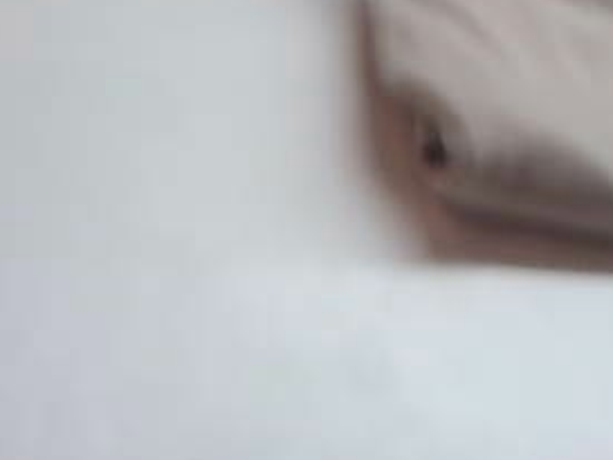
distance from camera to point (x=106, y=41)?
Point (x=106, y=41) has a depth from the camera of 0.440 m.
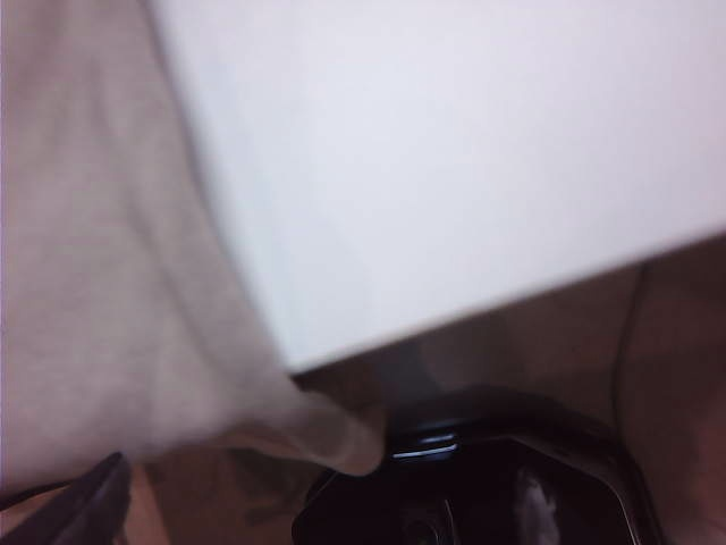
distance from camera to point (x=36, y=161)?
Point (x=36, y=161) has a depth from the camera of 0.113 m.
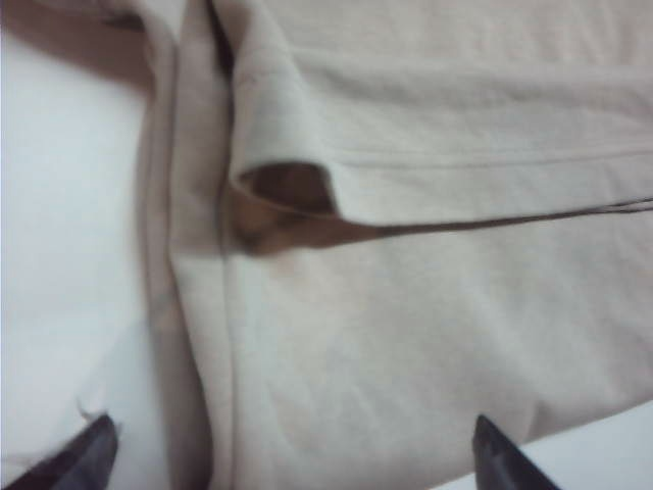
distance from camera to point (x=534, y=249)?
Point (x=534, y=249) has a depth from the camera of 0.181 m.
